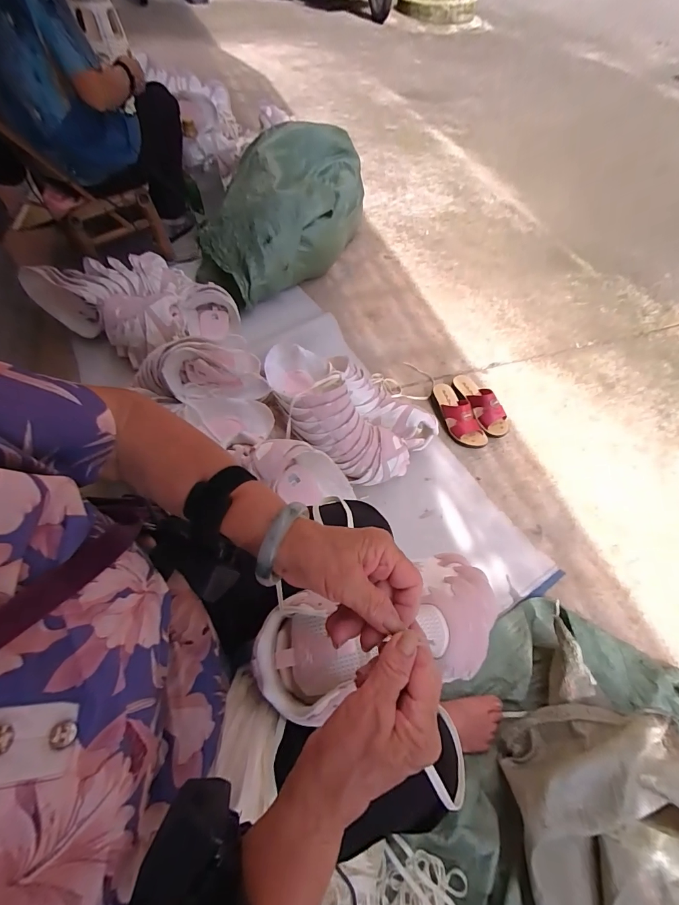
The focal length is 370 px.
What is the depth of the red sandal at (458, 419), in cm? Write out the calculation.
Edges: (440, 382), (474, 448)
True size ~ 21.5 cm
Size in pixels = sqrt((474 - 440)**2 + (448 - 382)**2) = 74 px
Distance from the camera = focal length * true size / size in pixels = 370 * 21.5 / 74 = 107.5 cm
